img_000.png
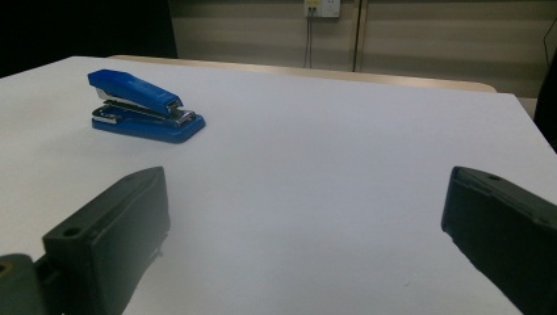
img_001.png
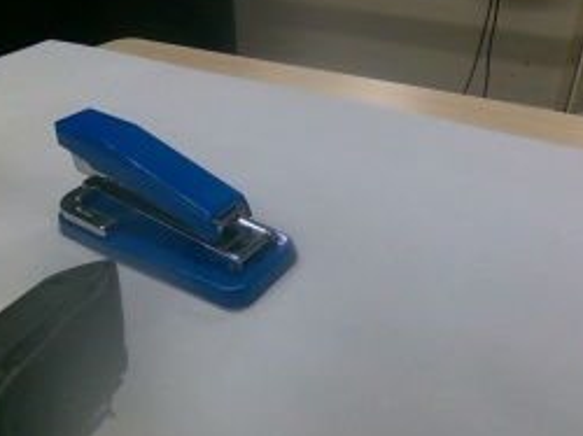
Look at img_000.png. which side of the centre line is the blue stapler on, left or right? left
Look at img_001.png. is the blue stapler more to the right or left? left
